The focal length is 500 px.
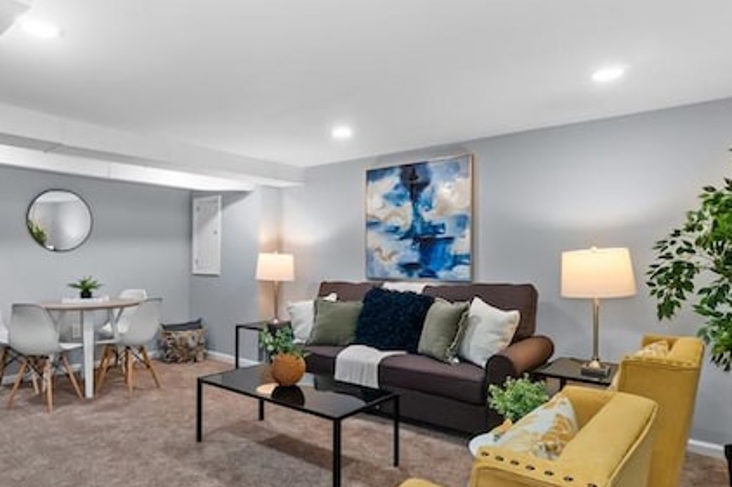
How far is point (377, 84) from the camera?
9.57 feet

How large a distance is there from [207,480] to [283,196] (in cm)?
349

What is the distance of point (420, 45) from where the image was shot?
2424 millimetres

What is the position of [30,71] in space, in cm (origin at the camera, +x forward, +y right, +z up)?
(255, -182, 93)

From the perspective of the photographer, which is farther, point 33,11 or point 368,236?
point 368,236

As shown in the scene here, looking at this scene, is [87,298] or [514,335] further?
[87,298]

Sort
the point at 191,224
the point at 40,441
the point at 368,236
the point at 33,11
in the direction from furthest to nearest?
the point at 191,224, the point at 368,236, the point at 40,441, the point at 33,11

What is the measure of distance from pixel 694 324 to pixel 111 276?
526 centimetres

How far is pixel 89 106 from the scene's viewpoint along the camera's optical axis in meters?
3.17

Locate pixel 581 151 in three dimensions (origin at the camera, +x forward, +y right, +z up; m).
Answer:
(3.77, 1.54, 0.66)

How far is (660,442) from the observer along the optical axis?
75.4 inches

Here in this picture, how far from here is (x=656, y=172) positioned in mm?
3480

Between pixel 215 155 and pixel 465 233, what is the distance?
7.69 feet

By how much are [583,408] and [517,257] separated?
241 cm

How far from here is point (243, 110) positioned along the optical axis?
3340mm

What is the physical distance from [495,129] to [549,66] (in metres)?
1.23

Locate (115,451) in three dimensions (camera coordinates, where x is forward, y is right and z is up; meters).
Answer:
(2.92, -1.57, -1.30)

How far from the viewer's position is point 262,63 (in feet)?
8.40

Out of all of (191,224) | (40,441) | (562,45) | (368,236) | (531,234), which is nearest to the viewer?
(562,45)

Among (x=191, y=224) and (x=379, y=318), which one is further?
(x=191, y=224)

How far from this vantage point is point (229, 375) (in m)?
3.22

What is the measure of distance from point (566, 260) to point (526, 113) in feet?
3.49

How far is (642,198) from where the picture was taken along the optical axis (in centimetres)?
352
